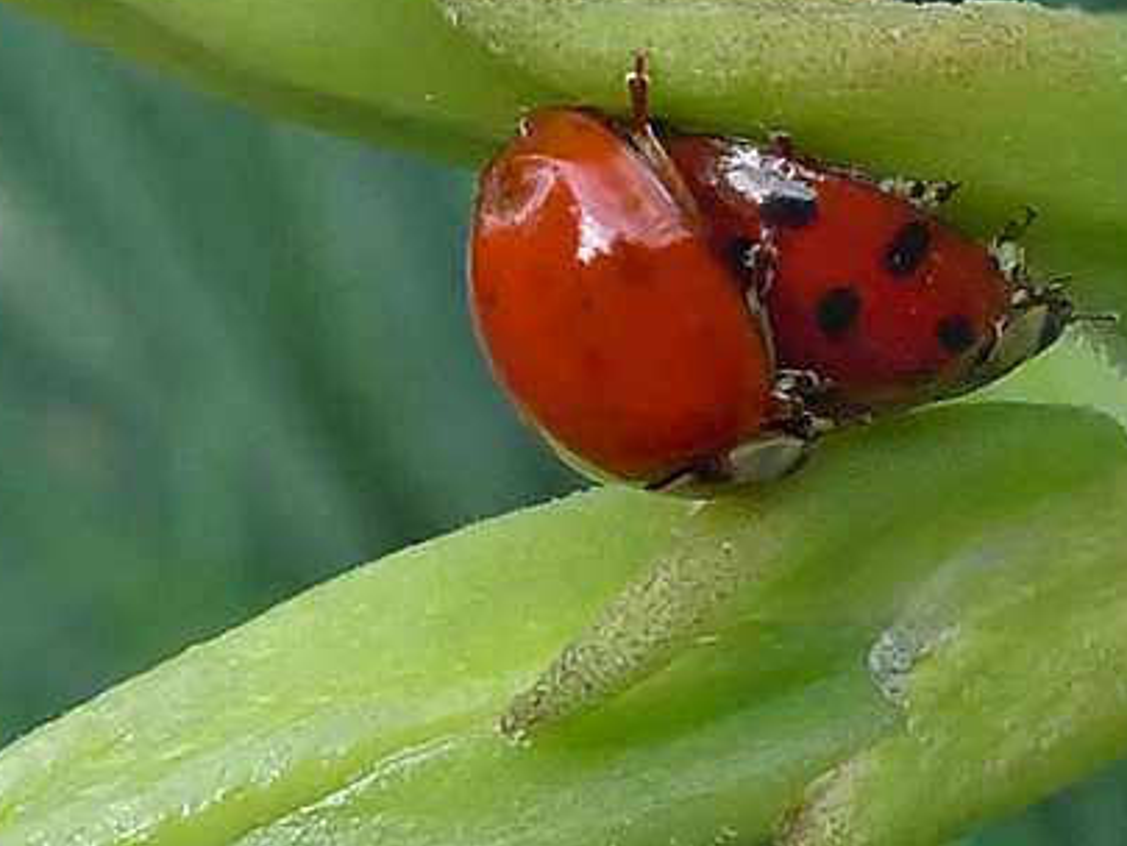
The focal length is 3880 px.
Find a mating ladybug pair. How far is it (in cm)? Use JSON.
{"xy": [724, 296], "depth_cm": 7.2}
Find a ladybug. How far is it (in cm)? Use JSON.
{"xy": [864, 276], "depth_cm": 6.9}
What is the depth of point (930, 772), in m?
0.064
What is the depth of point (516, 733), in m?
0.064
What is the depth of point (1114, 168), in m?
0.066
